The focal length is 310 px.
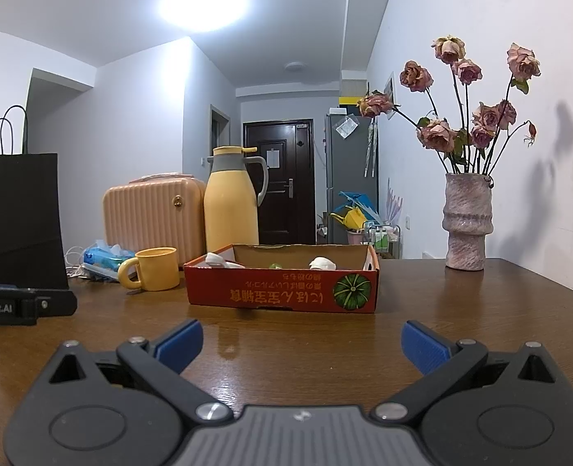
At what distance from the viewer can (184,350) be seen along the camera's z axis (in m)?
0.11

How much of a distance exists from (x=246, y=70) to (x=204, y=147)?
1424 mm

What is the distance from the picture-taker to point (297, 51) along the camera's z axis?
11.038 ft

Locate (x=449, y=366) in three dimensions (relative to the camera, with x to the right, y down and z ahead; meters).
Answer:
(0.043, 0.035, 0.068)

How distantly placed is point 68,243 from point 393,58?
161.56 inches

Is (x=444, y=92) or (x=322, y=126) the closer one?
(x=444, y=92)

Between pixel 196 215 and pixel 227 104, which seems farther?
pixel 227 104

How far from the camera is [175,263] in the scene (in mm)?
630

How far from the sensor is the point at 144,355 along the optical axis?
0.07 metres

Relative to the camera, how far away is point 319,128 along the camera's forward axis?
4.79m

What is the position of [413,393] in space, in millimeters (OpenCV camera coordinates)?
(29, 36, 58)

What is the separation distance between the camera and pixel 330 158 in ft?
10.49

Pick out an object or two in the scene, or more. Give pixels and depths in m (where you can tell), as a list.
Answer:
- peach case (151, 213): 0.746 m
- black paper bag (15, 217)
- yellow thermos jug (231, 200): 0.732 m
- tissue pack (101, 258): 0.646 m
- shallow red cardboard box (282, 293): 0.474 m
- brown wooden table (466, 323): 0.377 m

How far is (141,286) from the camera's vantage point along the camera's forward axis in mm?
599

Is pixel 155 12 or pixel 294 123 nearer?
pixel 155 12

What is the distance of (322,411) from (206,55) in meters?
4.09

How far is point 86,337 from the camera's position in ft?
1.20

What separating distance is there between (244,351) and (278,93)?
16.125ft
